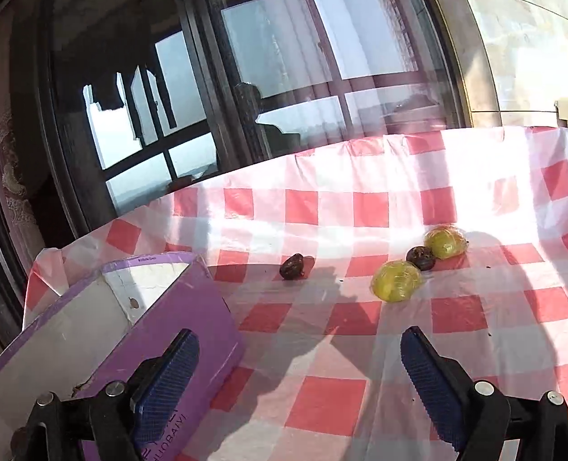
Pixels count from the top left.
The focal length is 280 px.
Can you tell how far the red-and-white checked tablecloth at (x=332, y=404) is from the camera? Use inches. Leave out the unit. 7.5
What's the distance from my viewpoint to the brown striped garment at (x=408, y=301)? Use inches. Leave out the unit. not in frame
